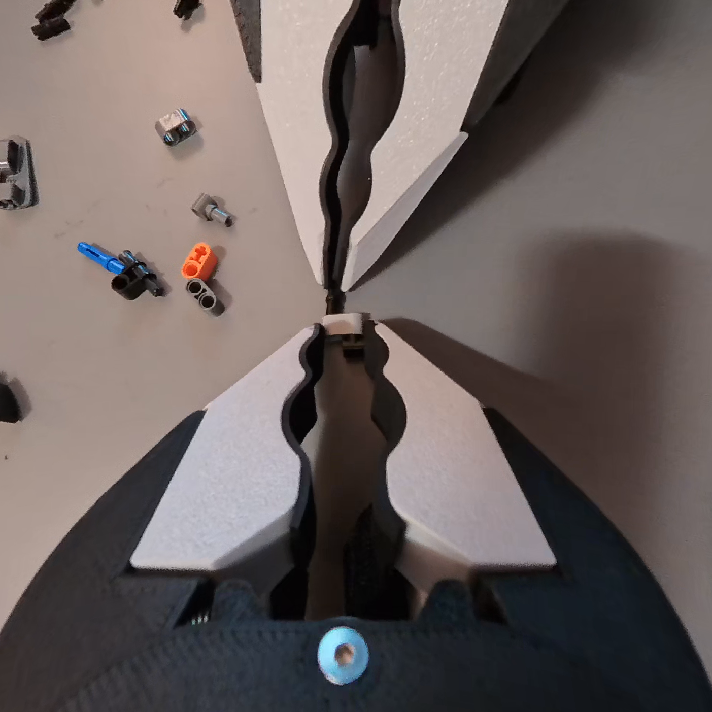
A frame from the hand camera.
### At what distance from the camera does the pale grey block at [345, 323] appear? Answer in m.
0.147 m

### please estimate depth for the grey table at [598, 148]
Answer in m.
0.168 m

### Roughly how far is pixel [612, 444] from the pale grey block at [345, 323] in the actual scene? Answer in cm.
10.0 cm

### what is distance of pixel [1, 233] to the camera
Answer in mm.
175 mm

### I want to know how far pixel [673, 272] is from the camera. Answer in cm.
15.3 cm

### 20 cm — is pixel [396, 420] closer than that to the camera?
Yes

